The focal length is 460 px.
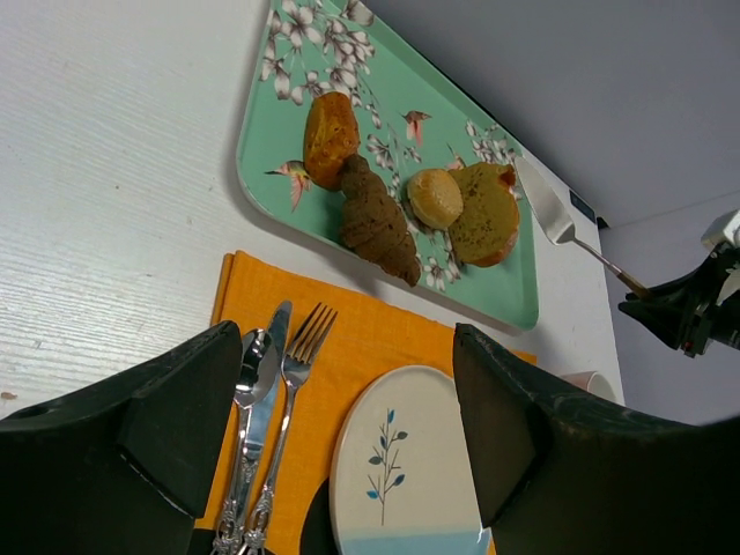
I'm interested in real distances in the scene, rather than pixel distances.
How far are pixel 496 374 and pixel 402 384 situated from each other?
1.065 feet

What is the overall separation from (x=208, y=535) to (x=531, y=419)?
0.273m

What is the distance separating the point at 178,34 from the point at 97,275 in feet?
0.692

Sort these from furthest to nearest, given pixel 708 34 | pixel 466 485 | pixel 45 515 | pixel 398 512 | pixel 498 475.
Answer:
pixel 708 34, pixel 466 485, pixel 398 512, pixel 498 475, pixel 45 515

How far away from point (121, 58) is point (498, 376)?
352 millimetres

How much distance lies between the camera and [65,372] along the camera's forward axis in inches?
10.07

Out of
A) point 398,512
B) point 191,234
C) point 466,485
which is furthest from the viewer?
point 466,485

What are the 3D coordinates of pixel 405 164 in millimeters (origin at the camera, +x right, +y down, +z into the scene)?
(50, -132, 512)

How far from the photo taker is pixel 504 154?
690mm

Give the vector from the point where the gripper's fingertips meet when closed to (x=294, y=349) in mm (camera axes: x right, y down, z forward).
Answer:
(-47, 36, 205)

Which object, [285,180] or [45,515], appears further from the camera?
[285,180]

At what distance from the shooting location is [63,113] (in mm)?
289

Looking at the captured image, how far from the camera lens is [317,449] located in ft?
1.144

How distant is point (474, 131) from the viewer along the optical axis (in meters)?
0.644

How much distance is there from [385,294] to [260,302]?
0.141 meters

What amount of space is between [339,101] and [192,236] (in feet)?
0.657

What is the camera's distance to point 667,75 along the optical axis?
0.617 meters

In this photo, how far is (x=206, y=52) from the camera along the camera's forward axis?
373 mm

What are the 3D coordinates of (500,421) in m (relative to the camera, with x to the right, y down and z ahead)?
(0.031, 0.031, 0.100)

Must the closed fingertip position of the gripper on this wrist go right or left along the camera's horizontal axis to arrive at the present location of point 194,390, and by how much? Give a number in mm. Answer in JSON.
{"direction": "left", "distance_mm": 34}

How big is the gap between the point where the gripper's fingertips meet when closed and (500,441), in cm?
6.4

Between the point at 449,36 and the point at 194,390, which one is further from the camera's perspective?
the point at 449,36

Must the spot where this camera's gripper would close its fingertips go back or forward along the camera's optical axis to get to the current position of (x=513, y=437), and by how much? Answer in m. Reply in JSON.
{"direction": "back", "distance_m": 0.059}

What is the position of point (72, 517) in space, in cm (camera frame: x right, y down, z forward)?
(-4.2, 3.4, 6.5)

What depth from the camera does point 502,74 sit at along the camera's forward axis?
65.3 centimetres

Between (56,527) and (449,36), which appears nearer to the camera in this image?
(56,527)

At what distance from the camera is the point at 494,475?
10.4cm
